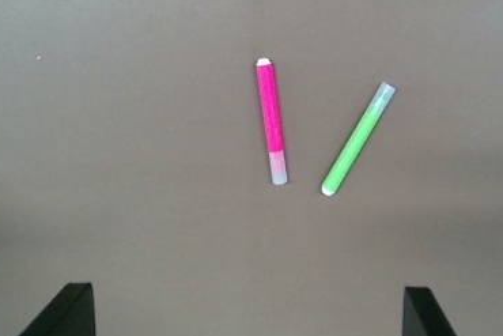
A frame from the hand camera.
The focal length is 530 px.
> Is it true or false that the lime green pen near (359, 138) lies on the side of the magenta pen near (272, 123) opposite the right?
False.
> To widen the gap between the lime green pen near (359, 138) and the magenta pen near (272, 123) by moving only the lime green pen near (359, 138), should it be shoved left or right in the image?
Right.
